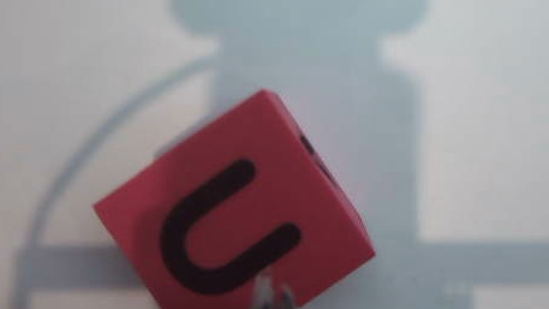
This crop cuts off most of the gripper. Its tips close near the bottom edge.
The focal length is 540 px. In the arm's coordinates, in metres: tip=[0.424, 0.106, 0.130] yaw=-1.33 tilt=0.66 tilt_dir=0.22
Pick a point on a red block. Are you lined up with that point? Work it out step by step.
Red block: pixel (240, 202)
Where the gripper would land if lowered vertically: (288, 261)
Gap right in the picture ≈ -0.013 m
Gap up in the picture ≈ 0.014 m
Picture right, in the arm's axes = (cos(yaw), sin(yaw)) = (cos(-1.33), sin(-1.33)) = (0.238, -0.971)
Picture up, in the arm's axes = (-sin(yaw), cos(yaw)) = (0.971, 0.238)
Move = gap right × picture right + gap up × picture up = -0.013 × (0.238, -0.971) + 0.014 × (0.971, 0.238) = (0.011, 0.016) m
Goal = tip + move = (0.424, 0.106) + (0.011, 0.016) = (0.435, 0.122) m
Distance to move = √(0.011² + 0.016²) = 0.019 m
Lined up (within 0.02 m)? 0.019 < 0.02, so yes
